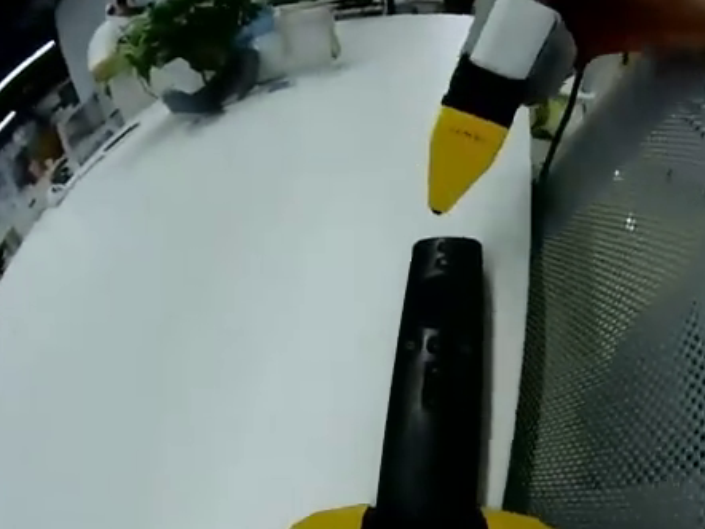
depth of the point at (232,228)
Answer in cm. The depth is 25.6 cm.
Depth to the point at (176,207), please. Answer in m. Estimated at 0.309 m.
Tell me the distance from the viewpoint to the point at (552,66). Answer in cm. 9.9 cm from the camera.
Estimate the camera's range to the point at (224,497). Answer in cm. Around 12.6 cm.
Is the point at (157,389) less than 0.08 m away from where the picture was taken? no
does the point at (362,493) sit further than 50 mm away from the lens yes
